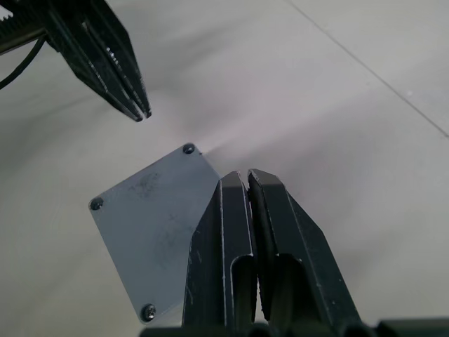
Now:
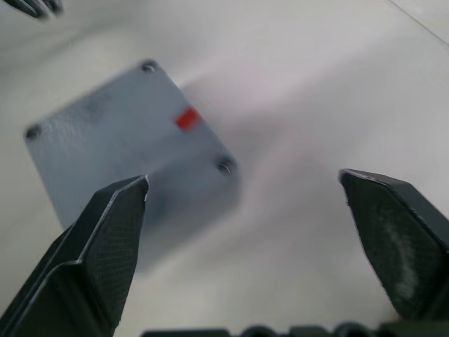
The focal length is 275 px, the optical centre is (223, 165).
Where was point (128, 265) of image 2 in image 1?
on the gripper
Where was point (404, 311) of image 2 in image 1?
on the gripper
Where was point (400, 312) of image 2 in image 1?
on the gripper
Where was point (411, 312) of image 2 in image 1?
on the gripper
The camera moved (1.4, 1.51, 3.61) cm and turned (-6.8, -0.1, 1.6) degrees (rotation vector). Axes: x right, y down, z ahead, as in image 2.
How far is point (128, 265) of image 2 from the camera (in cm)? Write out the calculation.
Same point in image 1: it moves with the camera, so can't triangulate
Depth by eye: about 8.0 cm
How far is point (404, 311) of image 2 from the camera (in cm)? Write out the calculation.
Same point in image 1: it moves with the camera, so can't triangulate
Depth by eye: about 6.7 cm
